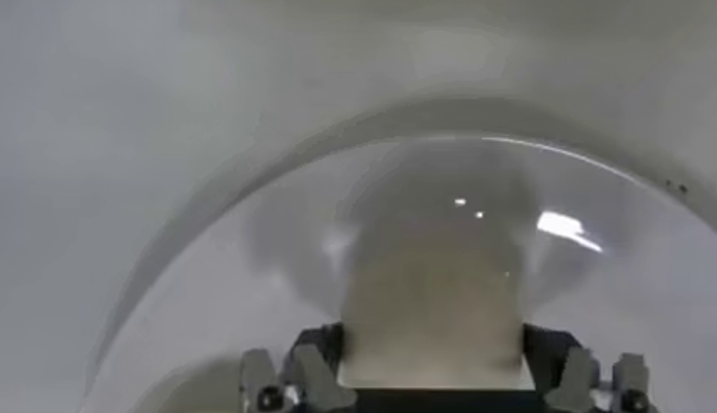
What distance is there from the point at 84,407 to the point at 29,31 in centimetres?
16.8

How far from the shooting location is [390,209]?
0.234m

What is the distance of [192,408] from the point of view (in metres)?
0.232

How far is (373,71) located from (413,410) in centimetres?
15.6

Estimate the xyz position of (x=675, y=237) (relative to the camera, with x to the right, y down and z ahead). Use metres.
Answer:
(0.139, 0.014, 0.228)

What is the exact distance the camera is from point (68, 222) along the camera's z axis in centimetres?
25.6

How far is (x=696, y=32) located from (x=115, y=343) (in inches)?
11.53

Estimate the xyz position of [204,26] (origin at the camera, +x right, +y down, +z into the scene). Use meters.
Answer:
(-0.070, -0.083, 0.259)

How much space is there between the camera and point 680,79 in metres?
0.248

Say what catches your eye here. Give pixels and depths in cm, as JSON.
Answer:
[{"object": "plate", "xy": [670, 282], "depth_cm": 23.1}]

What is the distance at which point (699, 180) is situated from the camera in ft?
0.802

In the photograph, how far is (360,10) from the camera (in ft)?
0.842

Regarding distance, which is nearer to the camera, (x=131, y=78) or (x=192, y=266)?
(x=192, y=266)

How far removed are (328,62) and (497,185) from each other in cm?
9.6

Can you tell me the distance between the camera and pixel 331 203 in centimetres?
23.2

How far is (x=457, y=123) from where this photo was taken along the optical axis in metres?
0.251

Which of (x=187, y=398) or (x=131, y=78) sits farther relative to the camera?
(x=131, y=78)
